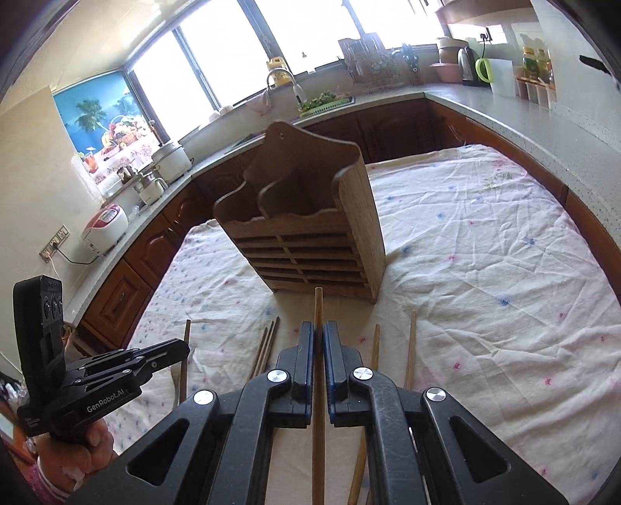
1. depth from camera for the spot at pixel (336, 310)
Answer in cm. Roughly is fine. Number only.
25
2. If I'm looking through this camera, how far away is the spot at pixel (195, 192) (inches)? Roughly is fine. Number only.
53
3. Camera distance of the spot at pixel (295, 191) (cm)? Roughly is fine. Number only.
22
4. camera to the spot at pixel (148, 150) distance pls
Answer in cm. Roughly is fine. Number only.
161
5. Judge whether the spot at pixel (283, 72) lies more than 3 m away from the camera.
no
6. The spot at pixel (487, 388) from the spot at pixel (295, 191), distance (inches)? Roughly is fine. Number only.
10
